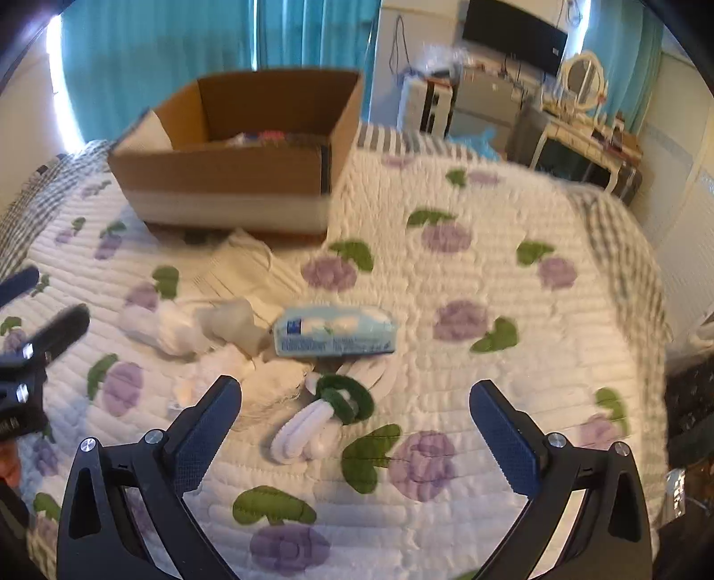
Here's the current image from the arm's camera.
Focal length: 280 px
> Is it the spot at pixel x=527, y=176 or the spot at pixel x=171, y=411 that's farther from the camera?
The spot at pixel x=527, y=176
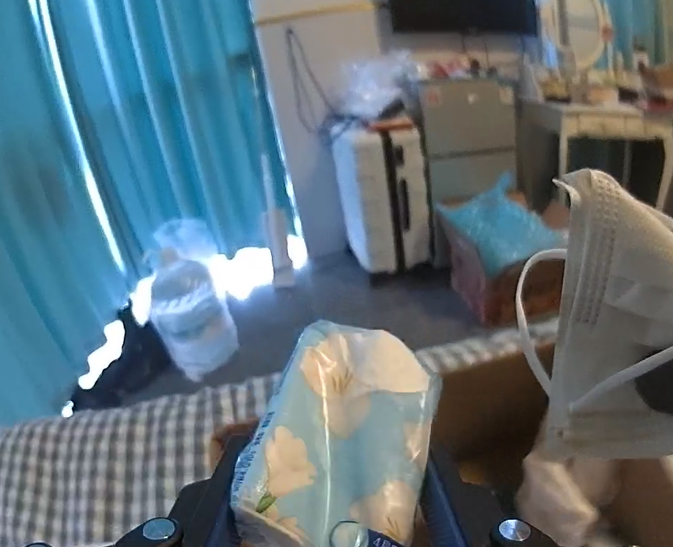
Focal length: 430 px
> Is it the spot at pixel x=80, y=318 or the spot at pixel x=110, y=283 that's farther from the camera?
The spot at pixel x=110, y=283
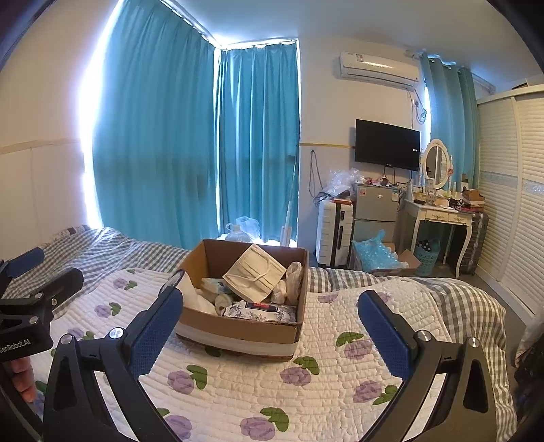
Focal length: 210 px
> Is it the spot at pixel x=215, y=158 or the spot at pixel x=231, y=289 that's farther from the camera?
The spot at pixel x=215, y=158
